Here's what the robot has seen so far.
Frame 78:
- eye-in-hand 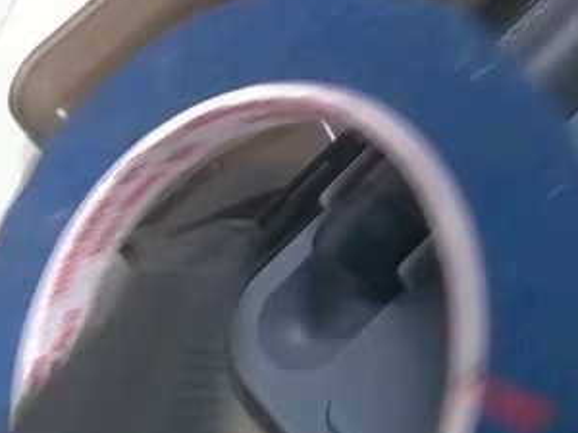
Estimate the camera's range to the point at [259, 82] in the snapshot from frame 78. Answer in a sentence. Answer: It's 11.2 centimeters away.
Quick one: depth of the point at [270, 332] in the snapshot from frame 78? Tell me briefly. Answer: Estimated at 12.3 centimeters.
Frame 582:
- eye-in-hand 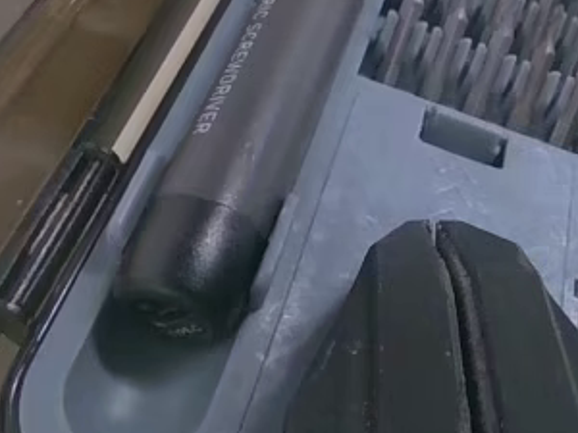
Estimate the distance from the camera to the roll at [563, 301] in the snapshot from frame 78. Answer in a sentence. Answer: It's 8.0 centimeters away.
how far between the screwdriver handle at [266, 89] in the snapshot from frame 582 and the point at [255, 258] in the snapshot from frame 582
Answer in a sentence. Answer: That's roughly 2.7 centimeters.
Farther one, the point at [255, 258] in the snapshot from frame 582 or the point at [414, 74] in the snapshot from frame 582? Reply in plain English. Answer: Looks like the point at [414, 74] in the snapshot from frame 582.
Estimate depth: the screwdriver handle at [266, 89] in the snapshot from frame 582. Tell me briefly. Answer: Approximately 11.0 centimeters.
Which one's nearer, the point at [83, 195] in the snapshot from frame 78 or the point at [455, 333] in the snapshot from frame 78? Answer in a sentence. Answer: It's the point at [455, 333] in the snapshot from frame 78.
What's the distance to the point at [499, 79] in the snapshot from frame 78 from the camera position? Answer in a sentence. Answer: That's 9.6 centimeters.
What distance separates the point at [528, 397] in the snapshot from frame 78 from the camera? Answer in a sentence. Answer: It's about 7.8 centimeters away.
